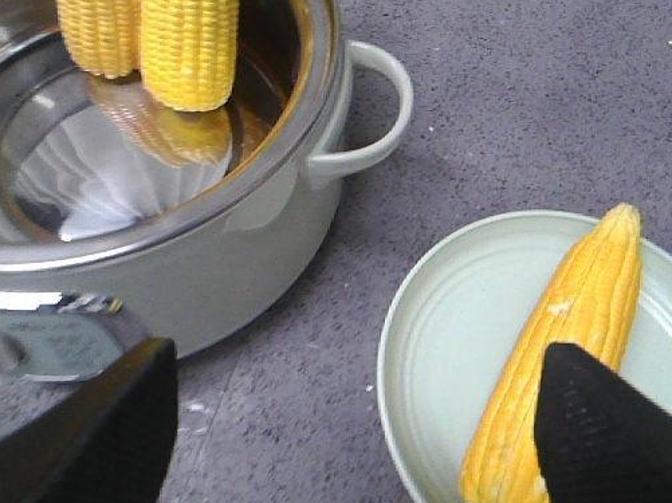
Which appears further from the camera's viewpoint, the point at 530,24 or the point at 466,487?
the point at 530,24

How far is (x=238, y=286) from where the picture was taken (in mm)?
309

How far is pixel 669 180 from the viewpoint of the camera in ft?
1.417

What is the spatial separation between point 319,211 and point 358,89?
0.162 metres

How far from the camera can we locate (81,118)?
1.308 feet

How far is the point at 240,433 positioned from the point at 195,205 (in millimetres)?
146

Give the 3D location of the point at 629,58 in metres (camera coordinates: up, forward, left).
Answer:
(0.144, 0.483, -0.219)

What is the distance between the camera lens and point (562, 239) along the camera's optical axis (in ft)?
1.269

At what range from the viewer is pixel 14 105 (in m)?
0.391

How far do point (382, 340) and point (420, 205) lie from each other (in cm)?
10.8

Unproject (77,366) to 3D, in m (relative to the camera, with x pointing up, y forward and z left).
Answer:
(-0.050, 0.298, 0.112)

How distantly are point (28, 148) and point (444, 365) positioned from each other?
0.873 feet

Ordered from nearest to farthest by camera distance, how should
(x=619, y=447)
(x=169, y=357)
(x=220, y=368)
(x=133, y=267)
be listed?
(x=619, y=447)
(x=169, y=357)
(x=133, y=267)
(x=220, y=368)

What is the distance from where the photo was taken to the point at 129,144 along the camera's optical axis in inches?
15.42

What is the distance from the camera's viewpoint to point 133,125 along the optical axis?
39.3cm

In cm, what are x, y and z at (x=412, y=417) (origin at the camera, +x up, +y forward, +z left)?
(-8.5, 34.3, -3.9)

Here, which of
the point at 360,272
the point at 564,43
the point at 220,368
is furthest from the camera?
the point at 564,43

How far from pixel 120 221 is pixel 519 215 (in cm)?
22.6

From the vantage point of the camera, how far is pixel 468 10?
0.503m

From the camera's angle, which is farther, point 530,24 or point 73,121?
point 530,24

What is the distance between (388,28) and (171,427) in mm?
429

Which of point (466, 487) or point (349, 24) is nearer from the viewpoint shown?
point (466, 487)

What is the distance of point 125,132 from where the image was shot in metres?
0.393
